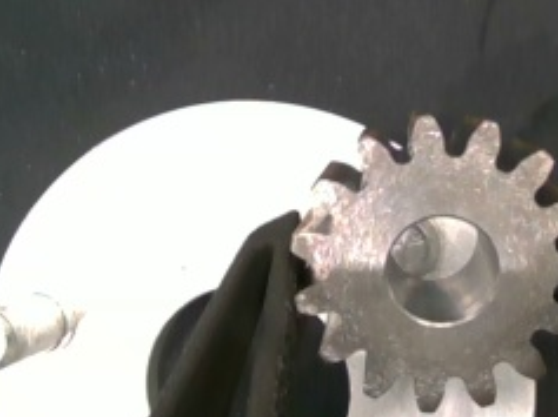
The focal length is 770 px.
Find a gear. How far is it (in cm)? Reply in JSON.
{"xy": [427, 298], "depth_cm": 10.9}
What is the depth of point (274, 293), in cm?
9.8
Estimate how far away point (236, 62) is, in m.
0.185
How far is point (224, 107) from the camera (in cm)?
17.4
